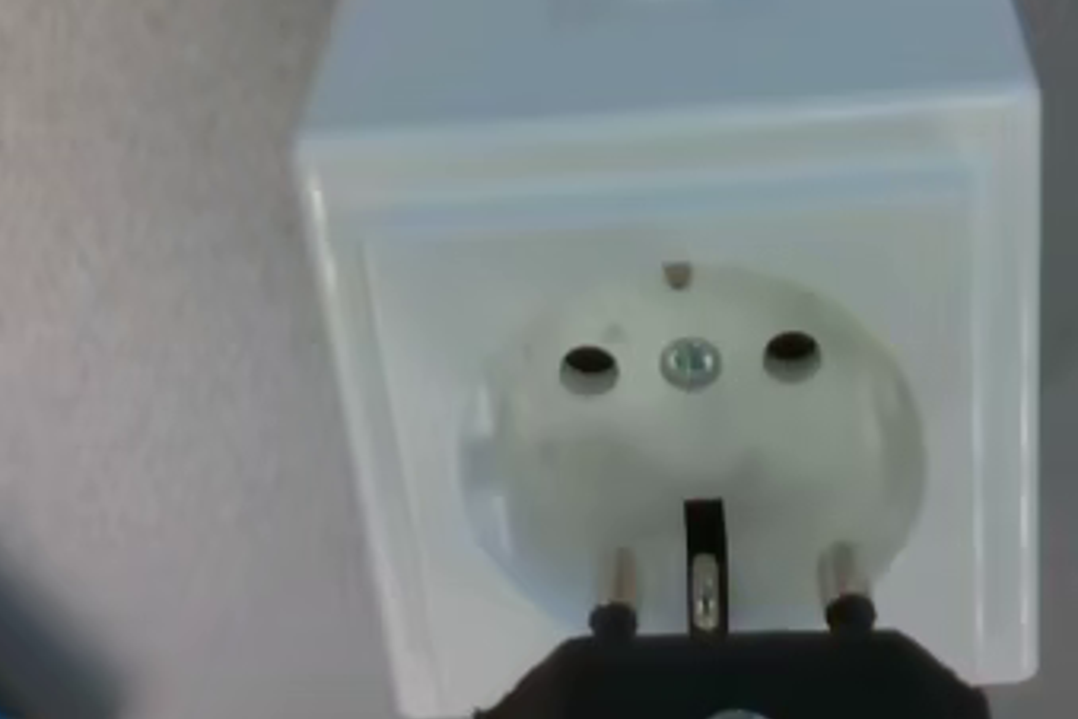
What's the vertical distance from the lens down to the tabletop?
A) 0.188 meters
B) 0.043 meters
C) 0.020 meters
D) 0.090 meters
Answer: A
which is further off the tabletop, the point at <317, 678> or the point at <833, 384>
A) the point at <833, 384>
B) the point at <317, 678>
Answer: A
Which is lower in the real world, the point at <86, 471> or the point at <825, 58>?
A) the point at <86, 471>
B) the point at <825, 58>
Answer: A
